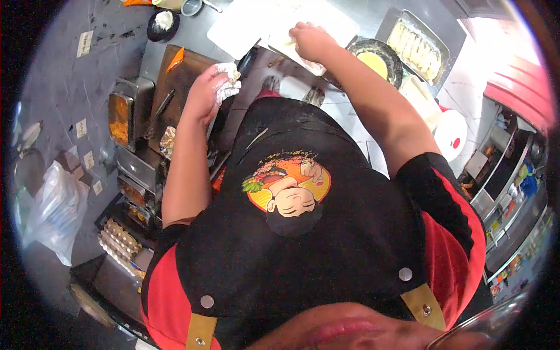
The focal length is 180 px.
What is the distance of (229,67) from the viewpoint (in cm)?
32.4

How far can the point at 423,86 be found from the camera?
0.45m

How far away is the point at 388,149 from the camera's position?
0.29 metres

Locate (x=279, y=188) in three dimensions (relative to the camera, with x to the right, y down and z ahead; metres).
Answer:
(-0.008, 0.023, 0.232)

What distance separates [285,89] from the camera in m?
1.27

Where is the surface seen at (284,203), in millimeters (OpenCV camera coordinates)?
(-1, 40, 215)

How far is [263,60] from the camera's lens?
1216mm

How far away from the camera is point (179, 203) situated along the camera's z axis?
1.105ft

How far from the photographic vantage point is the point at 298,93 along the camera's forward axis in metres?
1.26

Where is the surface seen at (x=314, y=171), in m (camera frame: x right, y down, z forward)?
(0.042, 0.002, 0.253)

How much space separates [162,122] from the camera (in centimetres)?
63.3

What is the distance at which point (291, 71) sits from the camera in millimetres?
1242

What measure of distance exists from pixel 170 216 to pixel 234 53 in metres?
0.53
